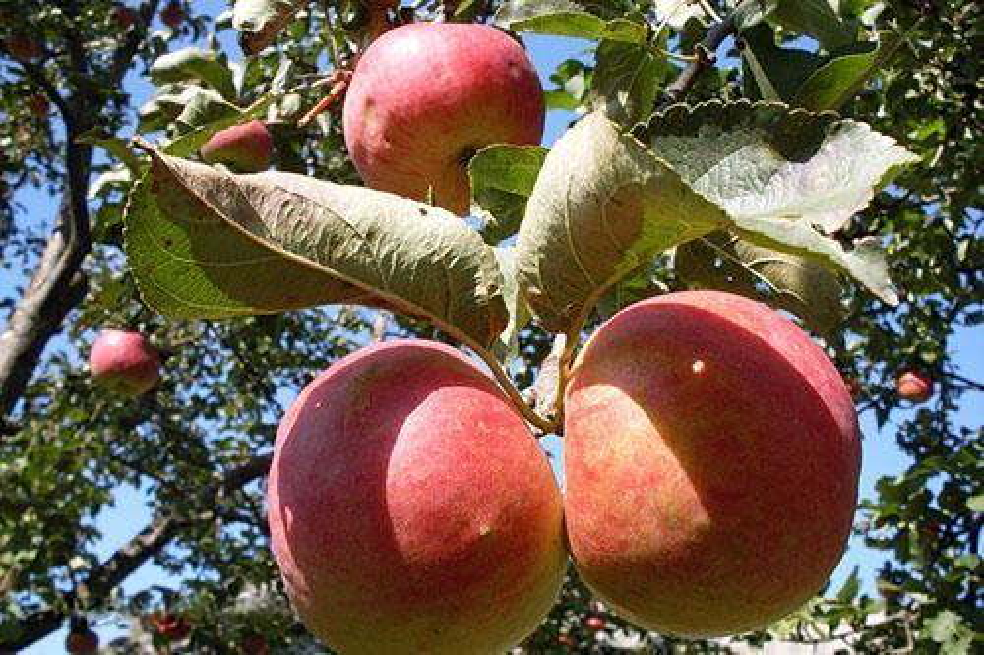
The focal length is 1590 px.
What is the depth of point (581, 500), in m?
0.356
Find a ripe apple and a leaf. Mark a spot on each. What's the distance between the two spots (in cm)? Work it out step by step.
Ripe apple: pixel (707, 465), depth ≈ 34.0 cm
Leaf: pixel (304, 250), depth ≈ 35.8 cm
Difference in the image plane ≈ 10.0 cm
Depth difference = 35.8 − 34.0 = 1.8 cm
Total distance = √(difference in the image plane² + depth difference²) = √(10.0² + 1.8²) = 10.2 cm
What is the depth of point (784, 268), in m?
0.405
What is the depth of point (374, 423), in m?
0.360
